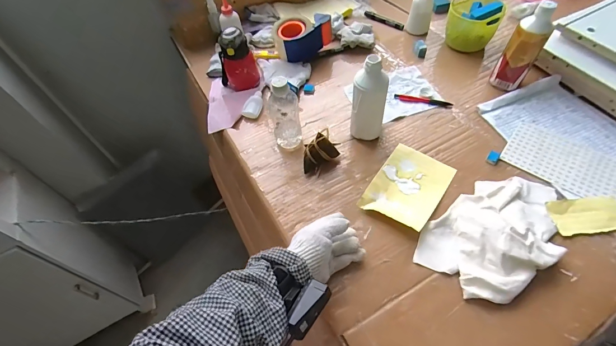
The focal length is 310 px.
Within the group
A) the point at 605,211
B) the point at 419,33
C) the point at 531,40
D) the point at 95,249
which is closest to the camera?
the point at 605,211

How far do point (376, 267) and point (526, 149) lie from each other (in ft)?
1.328

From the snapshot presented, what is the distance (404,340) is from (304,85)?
0.585m

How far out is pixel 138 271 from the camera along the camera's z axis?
1.410 meters

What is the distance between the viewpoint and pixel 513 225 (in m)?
0.499

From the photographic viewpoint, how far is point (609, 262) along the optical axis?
509mm

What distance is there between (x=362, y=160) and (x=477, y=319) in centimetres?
33.5

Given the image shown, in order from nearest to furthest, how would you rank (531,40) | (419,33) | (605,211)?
(605,211) < (531,40) < (419,33)

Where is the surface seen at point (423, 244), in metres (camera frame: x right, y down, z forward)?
(0.199, 0.123, 0.542)

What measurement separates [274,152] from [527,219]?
0.485 m

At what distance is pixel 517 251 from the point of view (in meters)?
0.477

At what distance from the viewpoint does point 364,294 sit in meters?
0.510

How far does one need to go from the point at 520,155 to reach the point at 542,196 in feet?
0.319

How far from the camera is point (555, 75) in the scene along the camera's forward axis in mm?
727

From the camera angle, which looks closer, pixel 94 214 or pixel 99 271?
pixel 99 271

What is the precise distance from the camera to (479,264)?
498mm

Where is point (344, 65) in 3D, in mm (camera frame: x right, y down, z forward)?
(100, -291, 855)

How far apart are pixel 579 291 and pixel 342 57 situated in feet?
2.307

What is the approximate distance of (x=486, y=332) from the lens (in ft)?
1.514

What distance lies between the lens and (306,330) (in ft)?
1.261

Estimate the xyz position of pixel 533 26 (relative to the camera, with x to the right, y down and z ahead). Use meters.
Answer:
(0.448, -0.291, 0.625)

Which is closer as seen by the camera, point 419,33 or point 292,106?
point 292,106

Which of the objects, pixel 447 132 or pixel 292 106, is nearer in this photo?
pixel 292 106
